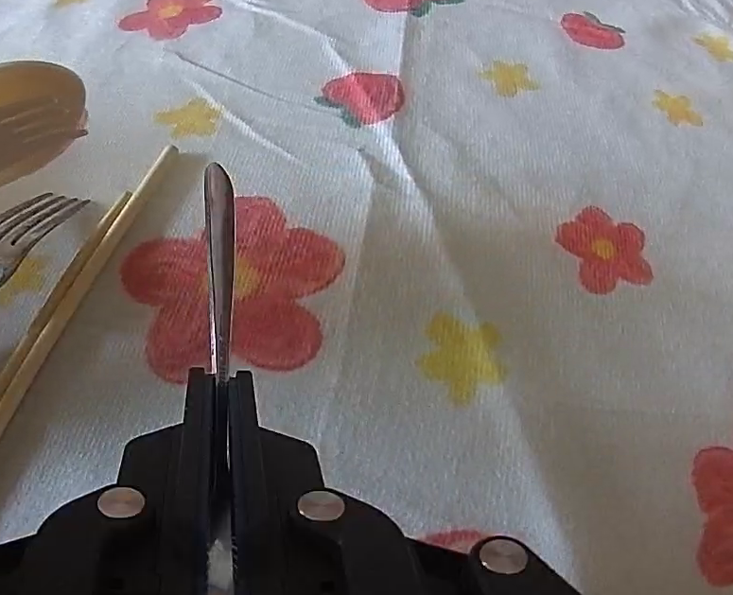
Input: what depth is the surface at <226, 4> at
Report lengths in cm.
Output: About 27.0 cm
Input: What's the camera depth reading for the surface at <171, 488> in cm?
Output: About 8.5 cm
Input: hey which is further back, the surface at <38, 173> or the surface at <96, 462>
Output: The surface at <38, 173>
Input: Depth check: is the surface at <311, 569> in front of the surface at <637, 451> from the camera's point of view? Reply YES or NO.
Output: YES
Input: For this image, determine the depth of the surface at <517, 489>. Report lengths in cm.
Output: About 14.0 cm
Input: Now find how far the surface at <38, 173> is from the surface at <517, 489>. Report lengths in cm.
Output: About 20.3 cm
